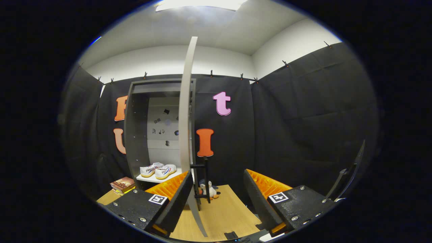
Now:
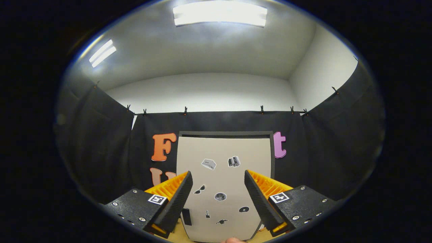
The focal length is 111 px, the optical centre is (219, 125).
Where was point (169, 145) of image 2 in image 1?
hidden
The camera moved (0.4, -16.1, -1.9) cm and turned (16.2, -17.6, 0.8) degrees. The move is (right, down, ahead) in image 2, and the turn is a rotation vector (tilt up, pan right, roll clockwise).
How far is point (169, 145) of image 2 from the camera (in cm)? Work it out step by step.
In image 1: hidden, so can't triangulate
Estimated depth ≈ 99.7 cm
